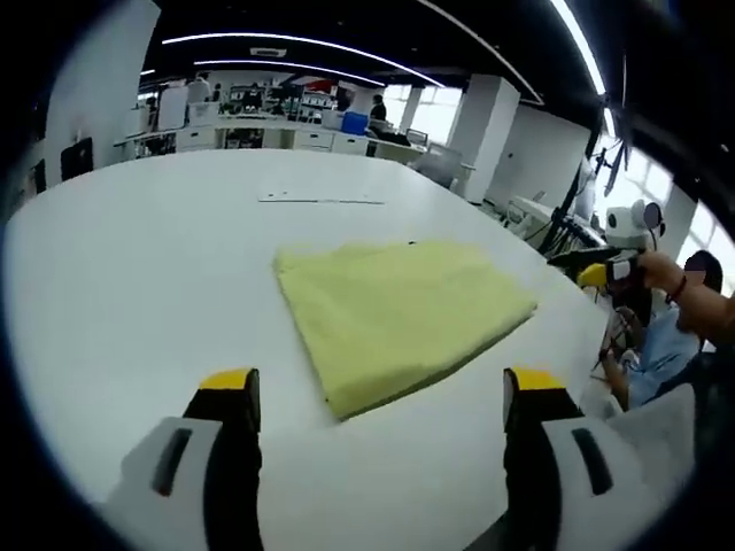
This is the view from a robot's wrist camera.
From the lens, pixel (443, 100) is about 439.9 centimeters away.
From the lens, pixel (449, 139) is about 402.7 centimeters away.
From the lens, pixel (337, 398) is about 17.6 centimeters away.
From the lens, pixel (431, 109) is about 472.0 centimeters away.
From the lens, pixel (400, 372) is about 21.4 centimeters away.
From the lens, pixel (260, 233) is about 34.3 centimeters away.
